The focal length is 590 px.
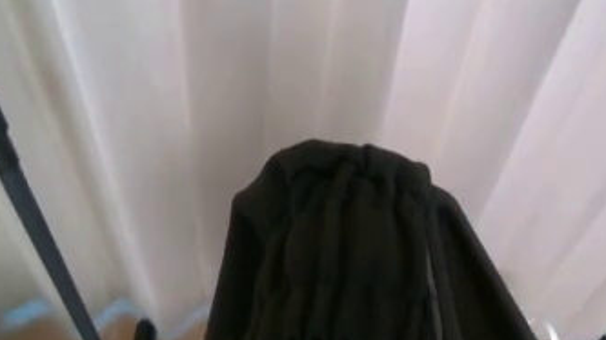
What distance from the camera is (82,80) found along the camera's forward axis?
2.460 ft

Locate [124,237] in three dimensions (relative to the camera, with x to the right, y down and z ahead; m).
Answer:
(-0.293, 0.113, 0.995)

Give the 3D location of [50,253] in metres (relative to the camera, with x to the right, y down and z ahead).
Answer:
(-0.306, 0.103, 0.735)

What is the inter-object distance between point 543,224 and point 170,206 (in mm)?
630

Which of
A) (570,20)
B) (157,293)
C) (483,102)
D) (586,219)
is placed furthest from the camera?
(157,293)

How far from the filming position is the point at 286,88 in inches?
30.46

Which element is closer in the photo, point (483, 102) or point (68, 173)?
point (483, 102)

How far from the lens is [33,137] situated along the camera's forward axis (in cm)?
87.1

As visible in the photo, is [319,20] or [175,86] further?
[175,86]

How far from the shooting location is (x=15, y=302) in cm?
126.5

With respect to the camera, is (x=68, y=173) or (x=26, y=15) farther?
(x=68, y=173)

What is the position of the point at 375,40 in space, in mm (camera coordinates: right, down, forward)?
(85, -148, 692)

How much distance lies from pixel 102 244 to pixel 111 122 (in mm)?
354

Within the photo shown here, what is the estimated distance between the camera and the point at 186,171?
3.181 ft

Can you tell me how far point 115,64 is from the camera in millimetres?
761

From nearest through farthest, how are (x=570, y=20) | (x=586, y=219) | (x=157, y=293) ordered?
(x=570, y=20) < (x=586, y=219) < (x=157, y=293)

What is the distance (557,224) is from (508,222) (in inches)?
3.22

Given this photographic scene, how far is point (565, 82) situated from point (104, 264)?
0.902 meters

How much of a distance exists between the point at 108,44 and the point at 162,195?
1.037 ft

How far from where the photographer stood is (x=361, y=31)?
2.261 ft

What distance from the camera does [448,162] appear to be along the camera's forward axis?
87.4 cm

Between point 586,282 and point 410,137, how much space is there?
1.787 feet

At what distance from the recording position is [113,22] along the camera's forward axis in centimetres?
72.2
